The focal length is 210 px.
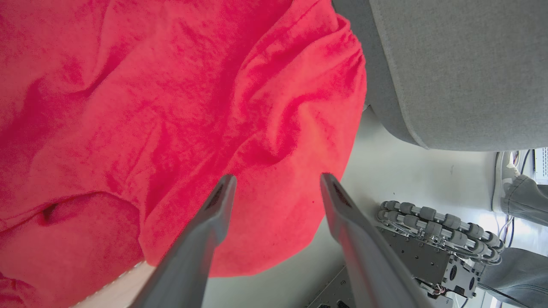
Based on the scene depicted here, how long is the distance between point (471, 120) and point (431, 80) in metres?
0.071

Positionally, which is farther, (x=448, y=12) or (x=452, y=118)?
(x=452, y=118)

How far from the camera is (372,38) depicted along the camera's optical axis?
0.272 m

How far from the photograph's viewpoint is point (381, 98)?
0.318m

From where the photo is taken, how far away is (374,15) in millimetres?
253

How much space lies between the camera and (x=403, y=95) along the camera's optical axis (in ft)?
0.937

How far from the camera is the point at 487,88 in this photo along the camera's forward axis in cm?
21.7

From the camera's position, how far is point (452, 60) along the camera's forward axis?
0.223 m

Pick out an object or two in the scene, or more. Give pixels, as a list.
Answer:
- red clothing (171, 107)

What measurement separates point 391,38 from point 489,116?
5.87 inches

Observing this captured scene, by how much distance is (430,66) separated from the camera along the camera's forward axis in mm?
241

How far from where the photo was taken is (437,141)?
0.307 metres

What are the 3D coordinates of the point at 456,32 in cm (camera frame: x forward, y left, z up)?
(20.6, -18.8, 13.5)

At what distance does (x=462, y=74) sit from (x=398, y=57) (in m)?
0.073

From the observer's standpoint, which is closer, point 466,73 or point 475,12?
point 475,12

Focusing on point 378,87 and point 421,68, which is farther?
point 378,87

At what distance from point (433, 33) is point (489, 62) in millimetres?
64

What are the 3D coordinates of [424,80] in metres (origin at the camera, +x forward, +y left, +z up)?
(0.255, -0.187, 0.103)
